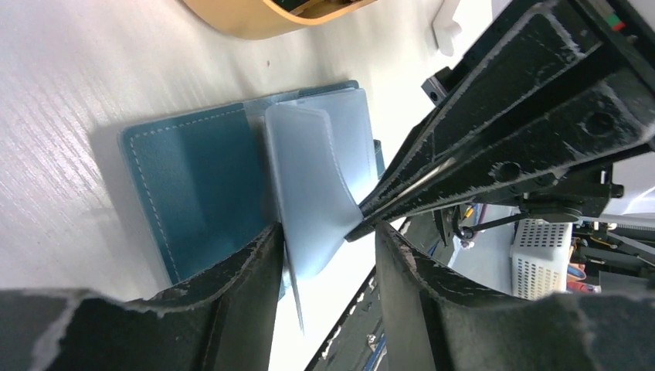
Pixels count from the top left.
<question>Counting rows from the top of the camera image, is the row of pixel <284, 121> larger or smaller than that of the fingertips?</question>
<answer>smaller</answer>
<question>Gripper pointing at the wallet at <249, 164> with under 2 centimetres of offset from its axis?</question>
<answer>nope</answer>
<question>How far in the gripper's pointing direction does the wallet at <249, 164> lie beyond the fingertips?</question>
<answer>2.9 centimetres</answer>
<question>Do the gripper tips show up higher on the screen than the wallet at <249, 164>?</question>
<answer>nope</answer>
